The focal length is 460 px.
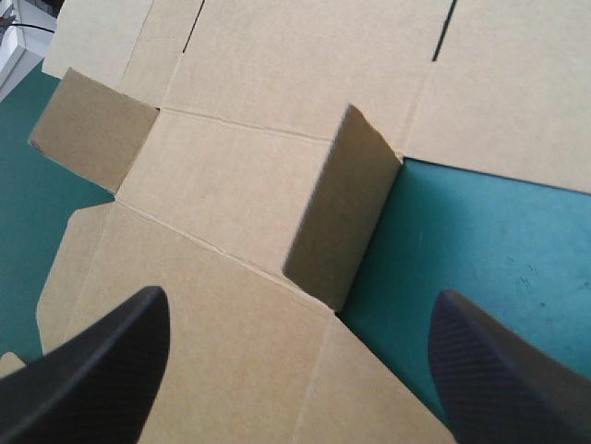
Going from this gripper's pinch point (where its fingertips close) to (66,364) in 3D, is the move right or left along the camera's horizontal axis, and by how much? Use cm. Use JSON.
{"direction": "left", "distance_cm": 4.1}

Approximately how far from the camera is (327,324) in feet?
0.869

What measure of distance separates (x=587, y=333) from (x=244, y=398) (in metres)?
0.191

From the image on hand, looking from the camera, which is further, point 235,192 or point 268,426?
point 235,192

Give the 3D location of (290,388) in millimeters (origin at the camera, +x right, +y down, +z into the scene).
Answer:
(-2, 109, 268)

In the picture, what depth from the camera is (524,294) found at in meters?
0.210

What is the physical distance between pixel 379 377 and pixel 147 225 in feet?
0.798

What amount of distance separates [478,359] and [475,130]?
6.97 inches

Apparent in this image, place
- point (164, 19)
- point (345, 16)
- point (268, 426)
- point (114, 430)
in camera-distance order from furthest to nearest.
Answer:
1. point (164, 19)
2. point (345, 16)
3. point (268, 426)
4. point (114, 430)

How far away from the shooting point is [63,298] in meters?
0.442

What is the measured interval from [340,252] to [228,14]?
27.7 centimetres

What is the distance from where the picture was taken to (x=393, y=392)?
23.2cm

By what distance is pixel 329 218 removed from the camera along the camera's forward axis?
21.3 cm

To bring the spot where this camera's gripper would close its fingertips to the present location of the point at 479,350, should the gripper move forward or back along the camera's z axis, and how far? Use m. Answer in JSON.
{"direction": "back", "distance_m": 0.029}

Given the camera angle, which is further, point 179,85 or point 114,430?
point 179,85

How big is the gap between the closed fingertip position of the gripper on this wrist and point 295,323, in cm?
16.1

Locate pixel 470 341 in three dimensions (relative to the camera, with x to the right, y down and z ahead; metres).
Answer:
(0.037, 0.030, 0.097)

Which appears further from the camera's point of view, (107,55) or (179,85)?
(107,55)

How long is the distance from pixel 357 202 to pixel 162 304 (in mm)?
136

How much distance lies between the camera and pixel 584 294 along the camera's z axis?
7.76 inches

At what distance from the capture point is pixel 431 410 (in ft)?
0.719

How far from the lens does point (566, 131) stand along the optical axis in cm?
21.9

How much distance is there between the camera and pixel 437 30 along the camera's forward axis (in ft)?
0.912

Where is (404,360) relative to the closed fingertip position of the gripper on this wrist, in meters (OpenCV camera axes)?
(0.055, 0.049, 0.111)

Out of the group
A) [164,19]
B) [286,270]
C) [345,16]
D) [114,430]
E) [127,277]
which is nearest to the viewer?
[114,430]

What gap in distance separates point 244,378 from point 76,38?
52.3 centimetres

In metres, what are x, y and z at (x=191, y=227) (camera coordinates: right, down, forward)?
(-0.081, 0.021, 0.360)
